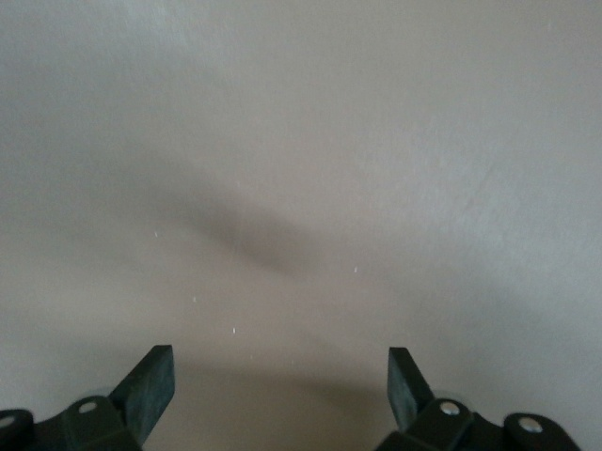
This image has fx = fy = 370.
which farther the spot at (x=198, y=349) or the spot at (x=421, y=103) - the spot at (x=198, y=349)
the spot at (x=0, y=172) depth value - 8.9 inches
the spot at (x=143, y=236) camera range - 9.4 inches
